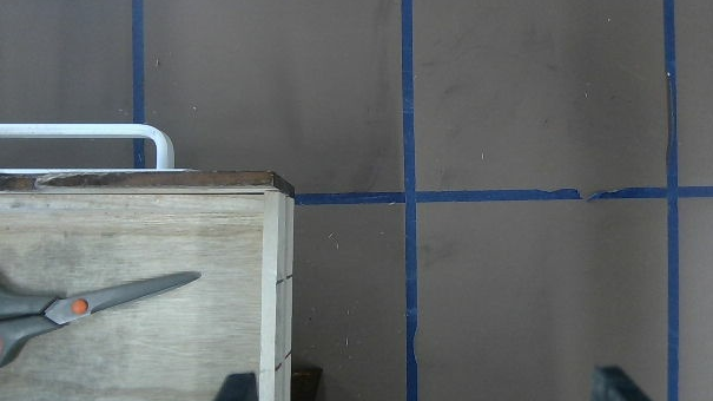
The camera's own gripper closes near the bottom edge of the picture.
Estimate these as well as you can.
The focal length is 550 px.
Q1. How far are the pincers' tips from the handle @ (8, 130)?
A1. 12.8 in

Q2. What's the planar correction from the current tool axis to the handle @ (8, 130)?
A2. 9.9 in to the left / 2.9 in up

